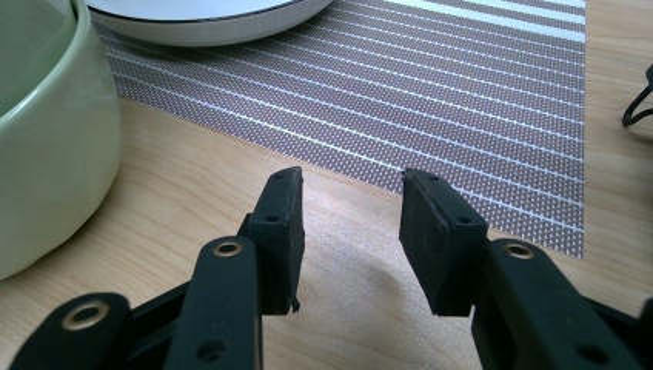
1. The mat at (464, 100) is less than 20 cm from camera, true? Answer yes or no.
Yes.
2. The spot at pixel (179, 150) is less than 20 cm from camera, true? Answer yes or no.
Yes.
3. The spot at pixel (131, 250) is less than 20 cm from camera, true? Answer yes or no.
Yes.
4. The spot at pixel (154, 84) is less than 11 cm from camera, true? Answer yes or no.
No.
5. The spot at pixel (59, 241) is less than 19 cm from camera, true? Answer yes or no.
Yes.
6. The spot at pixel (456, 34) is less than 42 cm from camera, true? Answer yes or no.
Yes.
